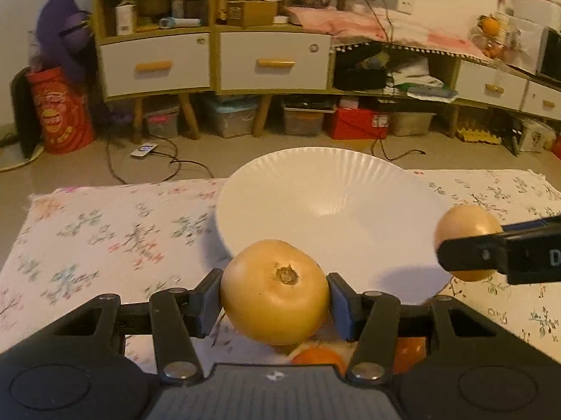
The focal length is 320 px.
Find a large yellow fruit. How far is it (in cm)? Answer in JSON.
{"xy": [275, 291], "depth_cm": 12.7}
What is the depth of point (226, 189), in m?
0.274
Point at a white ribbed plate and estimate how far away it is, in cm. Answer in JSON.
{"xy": [332, 203], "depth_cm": 31.9}
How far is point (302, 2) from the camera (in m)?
1.048
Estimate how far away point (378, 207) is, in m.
0.308
